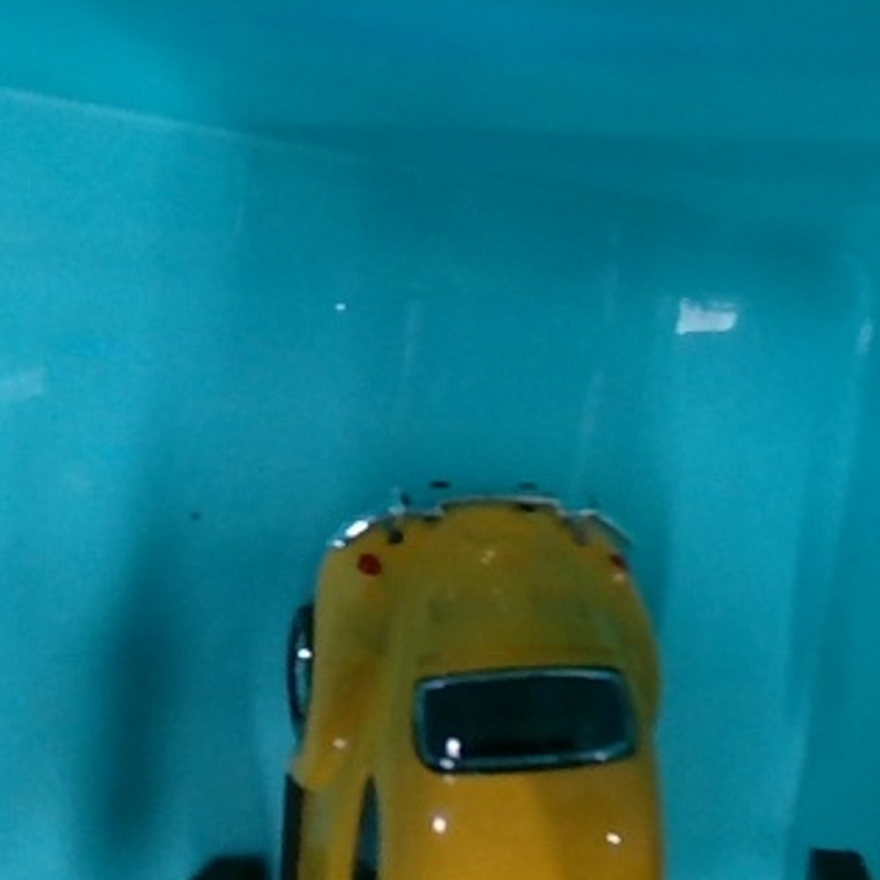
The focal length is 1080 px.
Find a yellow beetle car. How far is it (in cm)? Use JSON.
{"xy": [469, 814], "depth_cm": 10.7}
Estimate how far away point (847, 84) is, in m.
0.09
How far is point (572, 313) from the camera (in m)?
0.15
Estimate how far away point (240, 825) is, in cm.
14.3
